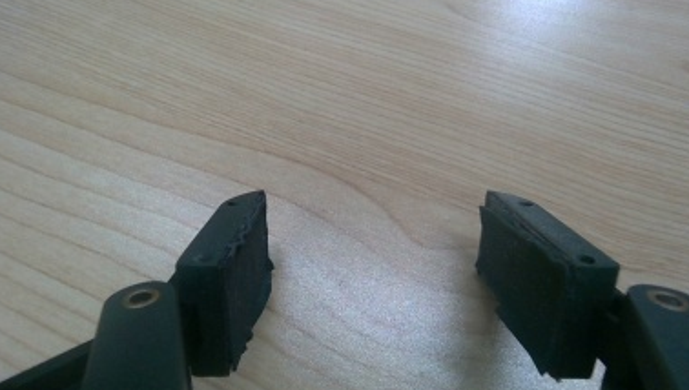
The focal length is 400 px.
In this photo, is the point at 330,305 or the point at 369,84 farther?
the point at 369,84

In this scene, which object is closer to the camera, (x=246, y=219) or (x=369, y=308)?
(x=246, y=219)

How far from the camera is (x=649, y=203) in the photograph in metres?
0.120

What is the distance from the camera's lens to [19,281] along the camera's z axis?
106mm

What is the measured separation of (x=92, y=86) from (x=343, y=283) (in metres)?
0.118

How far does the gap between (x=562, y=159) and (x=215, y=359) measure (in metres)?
0.118

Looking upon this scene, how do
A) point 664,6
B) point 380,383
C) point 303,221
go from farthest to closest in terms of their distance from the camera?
point 664,6 > point 303,221 > point 380,383

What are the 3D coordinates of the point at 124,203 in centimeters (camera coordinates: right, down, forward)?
(-6.7, 0.2, 11.9)

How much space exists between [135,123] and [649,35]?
20.0 centimetres

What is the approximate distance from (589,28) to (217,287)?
176 mm

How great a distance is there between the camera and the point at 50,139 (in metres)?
0.131

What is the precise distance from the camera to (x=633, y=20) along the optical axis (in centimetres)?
16.4

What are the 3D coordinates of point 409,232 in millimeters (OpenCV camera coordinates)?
(19, 11, 115)

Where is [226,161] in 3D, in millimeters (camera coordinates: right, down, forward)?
(-38, -11, 127)

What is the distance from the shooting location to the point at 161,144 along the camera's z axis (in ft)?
0.427

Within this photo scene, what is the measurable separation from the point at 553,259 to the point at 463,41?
116 millimetres

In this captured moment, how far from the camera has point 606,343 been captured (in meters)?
0.064

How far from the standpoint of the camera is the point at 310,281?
0.107m

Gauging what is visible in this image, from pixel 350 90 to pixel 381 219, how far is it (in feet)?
0.174

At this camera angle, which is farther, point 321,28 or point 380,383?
point 321,28

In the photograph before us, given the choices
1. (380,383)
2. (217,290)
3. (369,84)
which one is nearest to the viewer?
(217,290)

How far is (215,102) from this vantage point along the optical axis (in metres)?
0.140

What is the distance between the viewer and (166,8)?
0.551 feet
